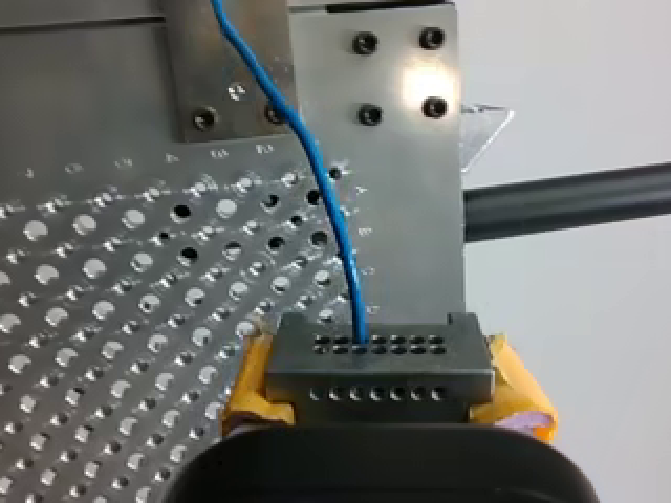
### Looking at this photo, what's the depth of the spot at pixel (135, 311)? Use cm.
29.3 centimetres

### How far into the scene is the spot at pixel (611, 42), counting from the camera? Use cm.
35.1 centimetres

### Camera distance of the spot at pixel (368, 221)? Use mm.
299 millimetres

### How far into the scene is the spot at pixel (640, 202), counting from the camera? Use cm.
34.9 centimetres

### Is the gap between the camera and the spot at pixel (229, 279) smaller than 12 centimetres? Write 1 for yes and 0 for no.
0

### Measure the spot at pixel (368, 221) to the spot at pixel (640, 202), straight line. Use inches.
6.5 inches

